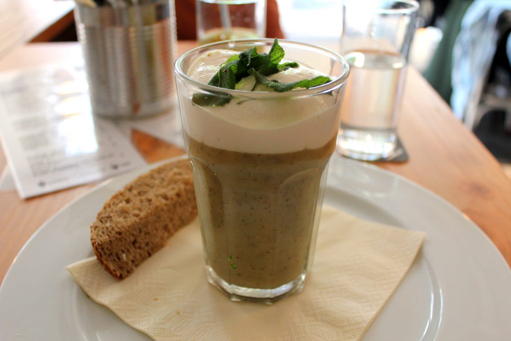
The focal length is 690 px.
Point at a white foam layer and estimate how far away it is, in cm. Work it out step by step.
Pixel: (260, 114)
Opposite edges: (182, 103), (337, 126)
Apparent size = sqrt((337 - 182)^2 + (126 - 103)^2) = 157 px
Real size: about 7.3 cm
Distance = focal length * real size / apparent size = 690 * 7.3 / 157 = 32.1 cm
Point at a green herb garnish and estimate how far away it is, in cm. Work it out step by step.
Pixel: (251, 68)
Opposite edges: (193, 93), (327, 77)
Apparent size = sqrt((327 - 193)^2 + (93 - 77)^2) = 135 px
Real size: about 6.3 cm
Distance = focal length * real size / apparent size = 690 * 6.3 / 135 = 32.2 cm
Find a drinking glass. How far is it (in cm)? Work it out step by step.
Pixel: (260, 170)
Opposite edges: (252, 299), (268, 39)
Apparent size = sqrt((268 - 252)^2 + (299 - 39)^2) = 260 px
Real size: about 13.1 cm
Distance = focal length * real size / apparent size = 690 * 13.1 / 260 = 34.8 cm
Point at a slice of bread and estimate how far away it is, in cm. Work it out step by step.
Pixel: (143, 217)
Opposite edges: (100, 262), (190, 167)
Apparent size = sqrt((190 - 100)^2 + (262 - 167)^2) = 131 px
Real size: about 7.6 cm
Distance = focal length * real size / apparent size = 690 * 7.6 / 131 = 40.0 cm
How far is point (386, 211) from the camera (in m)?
0.432
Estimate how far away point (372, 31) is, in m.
0.497
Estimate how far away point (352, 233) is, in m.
0.418
